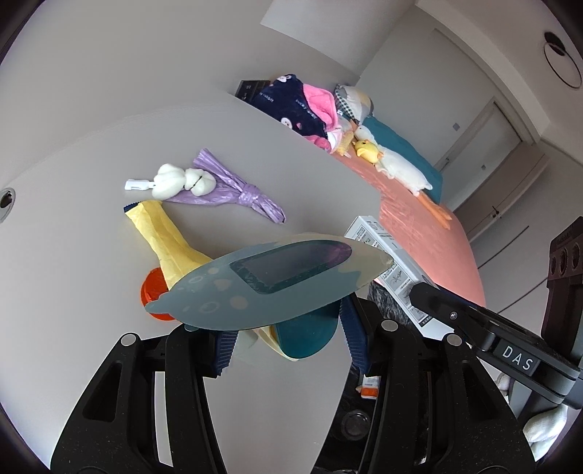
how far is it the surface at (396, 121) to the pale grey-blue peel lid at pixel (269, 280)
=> 3.138 m
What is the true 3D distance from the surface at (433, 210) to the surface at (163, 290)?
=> 1.883 m
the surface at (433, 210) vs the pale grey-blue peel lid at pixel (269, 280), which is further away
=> the surface at (433, 210)
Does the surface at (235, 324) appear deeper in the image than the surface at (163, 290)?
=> no
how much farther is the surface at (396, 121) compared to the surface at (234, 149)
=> 2.128 m
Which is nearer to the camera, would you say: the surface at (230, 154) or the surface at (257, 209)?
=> the surface at (257, 209)
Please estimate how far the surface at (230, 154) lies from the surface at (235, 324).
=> 0.332 m
